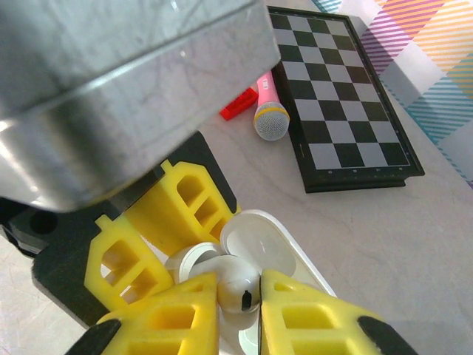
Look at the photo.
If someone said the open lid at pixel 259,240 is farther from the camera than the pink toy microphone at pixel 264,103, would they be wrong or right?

wrong

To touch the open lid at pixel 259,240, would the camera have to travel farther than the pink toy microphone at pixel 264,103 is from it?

no

